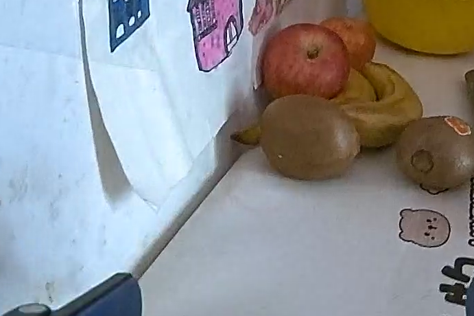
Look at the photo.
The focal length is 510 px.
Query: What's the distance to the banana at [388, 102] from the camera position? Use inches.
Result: ~14.9 in
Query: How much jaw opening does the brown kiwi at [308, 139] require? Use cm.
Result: ~6.3 cm
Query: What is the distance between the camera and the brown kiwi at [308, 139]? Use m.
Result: ~0.322 m
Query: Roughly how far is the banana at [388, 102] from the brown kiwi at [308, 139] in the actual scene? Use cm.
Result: ~8.8 cm
